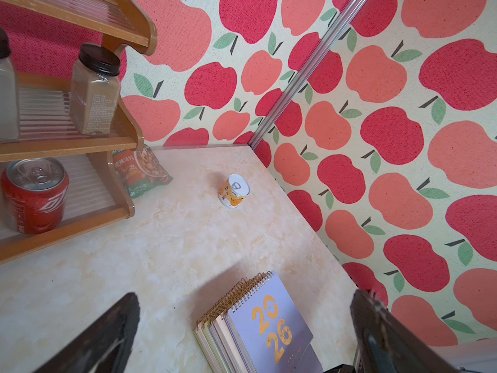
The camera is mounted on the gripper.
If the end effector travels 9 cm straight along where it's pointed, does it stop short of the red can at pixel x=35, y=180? yes
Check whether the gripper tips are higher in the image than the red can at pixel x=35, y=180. no
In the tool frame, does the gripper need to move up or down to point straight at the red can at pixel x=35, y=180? down
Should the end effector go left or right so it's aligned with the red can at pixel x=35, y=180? left
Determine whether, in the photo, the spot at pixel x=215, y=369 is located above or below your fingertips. below
